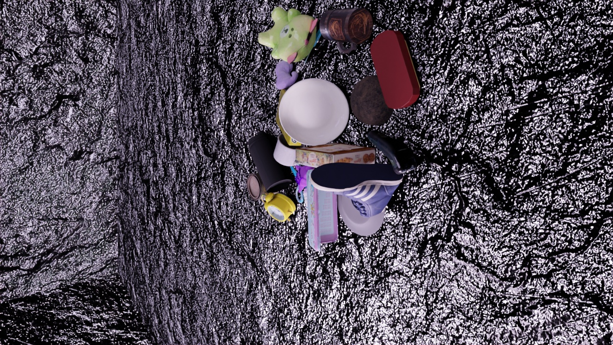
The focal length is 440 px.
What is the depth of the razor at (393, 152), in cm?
102.4
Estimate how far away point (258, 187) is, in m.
1.424
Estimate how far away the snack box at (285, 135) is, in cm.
127.2
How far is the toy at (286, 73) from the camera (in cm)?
129.3
